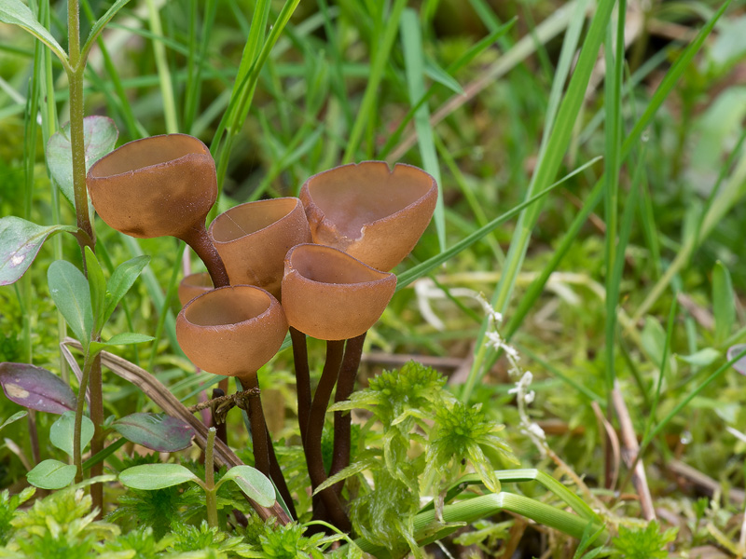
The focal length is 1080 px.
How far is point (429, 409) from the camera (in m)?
0.137
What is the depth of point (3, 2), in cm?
11.5
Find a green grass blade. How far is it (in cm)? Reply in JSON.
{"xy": [475, 236], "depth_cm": 13.9}
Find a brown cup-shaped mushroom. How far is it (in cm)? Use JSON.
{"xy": [158, 192], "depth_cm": 11.6}
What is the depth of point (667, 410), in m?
0.187
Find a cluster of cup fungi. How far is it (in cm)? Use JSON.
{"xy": [274, 277], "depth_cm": 12.4}
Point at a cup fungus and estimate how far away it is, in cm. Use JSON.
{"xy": [333, 320], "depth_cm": 11.5}
